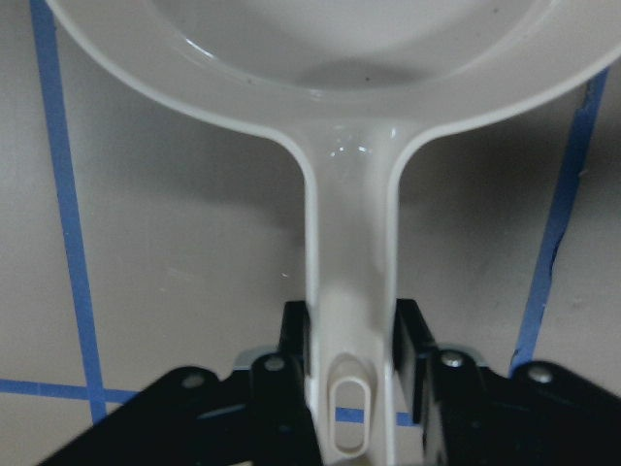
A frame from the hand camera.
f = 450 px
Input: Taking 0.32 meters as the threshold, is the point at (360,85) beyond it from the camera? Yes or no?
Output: No.
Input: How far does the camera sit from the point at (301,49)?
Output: About 18.9 centimeters.
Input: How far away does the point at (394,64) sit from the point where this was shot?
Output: About 18.8 centimeters.
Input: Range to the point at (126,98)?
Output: About 20.4 centimeters.
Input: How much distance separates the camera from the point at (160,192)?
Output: About 21.7 centimeters.
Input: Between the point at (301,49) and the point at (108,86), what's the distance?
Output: About 8.9 centimeters.
